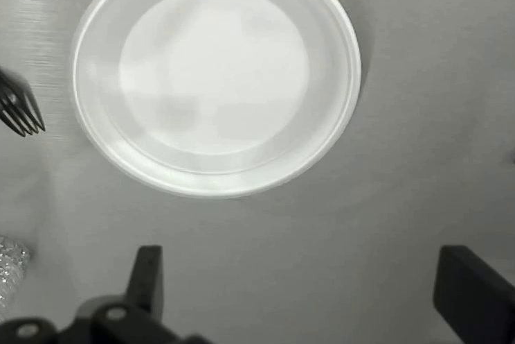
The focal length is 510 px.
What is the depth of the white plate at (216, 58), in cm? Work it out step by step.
True size ~ 21.6 cm
Edge pixels: (73, 72), (360, 72)
Size in the image = 360 - 73 = 287 px
Distance = focal length * true size / size in the image = 510 * 21.6 / 287 = 38.4 cm
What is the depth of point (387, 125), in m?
0.443
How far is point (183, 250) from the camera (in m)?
0.560
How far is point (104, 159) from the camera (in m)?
0.476
